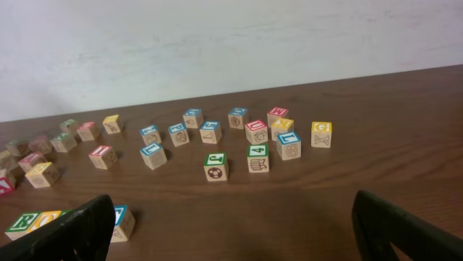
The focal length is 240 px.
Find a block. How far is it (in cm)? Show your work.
Location: (322, 127)
Edge pixels: (321, 122), (321, 147)
Apparent span = 147 − 122 = 25 px
Real span ≈ 4.1 cm
Distance from the camera = focal length × real span ÷ apparent span = 240 × 4.1 ÷ 25 = 39.4 cm
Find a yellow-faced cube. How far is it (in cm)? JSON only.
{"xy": [42, 176], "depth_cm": 38.7}
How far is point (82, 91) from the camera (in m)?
0.636
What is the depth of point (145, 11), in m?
0.529
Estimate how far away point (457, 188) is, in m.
0.276
